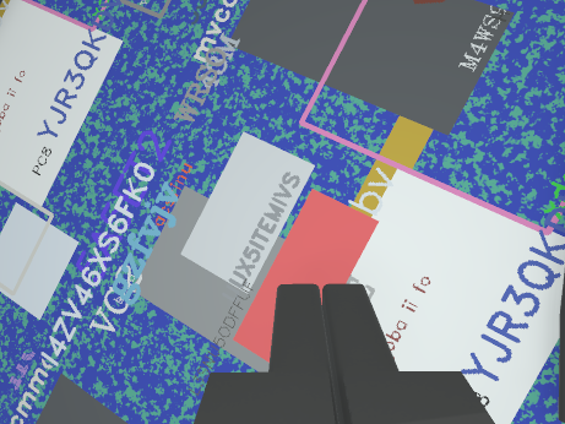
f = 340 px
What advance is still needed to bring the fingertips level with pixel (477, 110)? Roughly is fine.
2 in.
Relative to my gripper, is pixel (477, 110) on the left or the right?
Right.
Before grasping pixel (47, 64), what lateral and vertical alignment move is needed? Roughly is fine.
5 in left and 3 in up.
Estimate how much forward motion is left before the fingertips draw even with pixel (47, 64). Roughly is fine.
4 in.
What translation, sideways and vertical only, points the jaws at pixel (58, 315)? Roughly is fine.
5 in left and 1 in down.
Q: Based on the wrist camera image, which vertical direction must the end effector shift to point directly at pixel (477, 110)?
Up.
